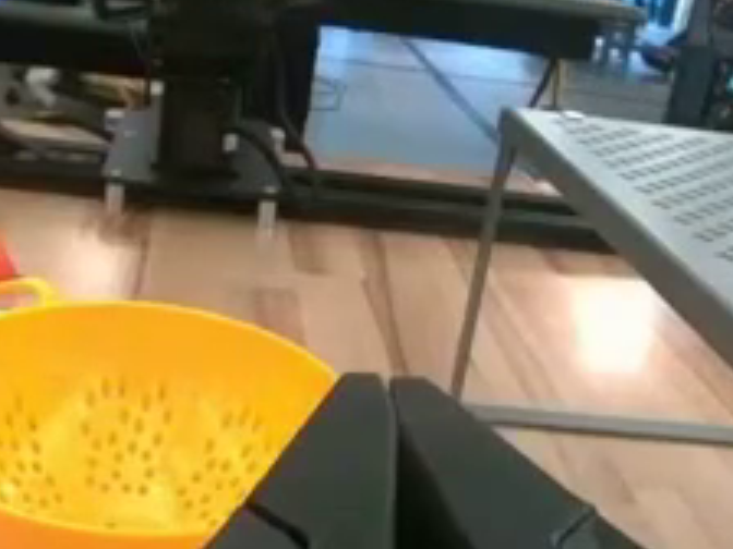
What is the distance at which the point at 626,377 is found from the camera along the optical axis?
0.606m

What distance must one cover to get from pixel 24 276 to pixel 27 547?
341mm

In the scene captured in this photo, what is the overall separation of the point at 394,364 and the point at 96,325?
0.684ft

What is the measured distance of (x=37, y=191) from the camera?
29.04 inches

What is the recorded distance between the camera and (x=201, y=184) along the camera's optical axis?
746 millimetres

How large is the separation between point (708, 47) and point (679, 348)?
16.622 feet

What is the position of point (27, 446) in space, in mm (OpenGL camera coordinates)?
(-123, -62, -381)

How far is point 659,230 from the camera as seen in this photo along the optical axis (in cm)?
33.7

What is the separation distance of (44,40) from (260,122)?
0.321m

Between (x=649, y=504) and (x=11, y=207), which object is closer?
(x=649, y=504)

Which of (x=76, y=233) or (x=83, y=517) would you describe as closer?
(x=83, y=517)

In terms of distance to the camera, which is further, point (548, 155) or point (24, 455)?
point (548, 155)

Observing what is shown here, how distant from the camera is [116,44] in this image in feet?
3.525

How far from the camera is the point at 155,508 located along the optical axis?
0.397m

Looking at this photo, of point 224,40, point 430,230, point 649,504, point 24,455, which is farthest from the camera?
point 430,230

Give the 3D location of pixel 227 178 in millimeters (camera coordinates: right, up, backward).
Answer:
(-101, 70, -758)

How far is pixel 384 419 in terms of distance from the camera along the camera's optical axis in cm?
9.3

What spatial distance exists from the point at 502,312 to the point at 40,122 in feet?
1.487

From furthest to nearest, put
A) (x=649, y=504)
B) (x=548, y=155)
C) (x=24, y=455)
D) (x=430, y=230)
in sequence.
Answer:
(x=430, y=230), (x=649, y=504), (x=548, y=155), (x=24, y=455)

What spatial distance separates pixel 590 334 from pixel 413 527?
58.5cm

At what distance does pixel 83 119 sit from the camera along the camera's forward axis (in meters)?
0.885

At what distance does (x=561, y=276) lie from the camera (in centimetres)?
75.2

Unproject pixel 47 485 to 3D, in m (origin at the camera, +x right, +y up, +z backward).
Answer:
(-0.116, -0.076, -0.381)
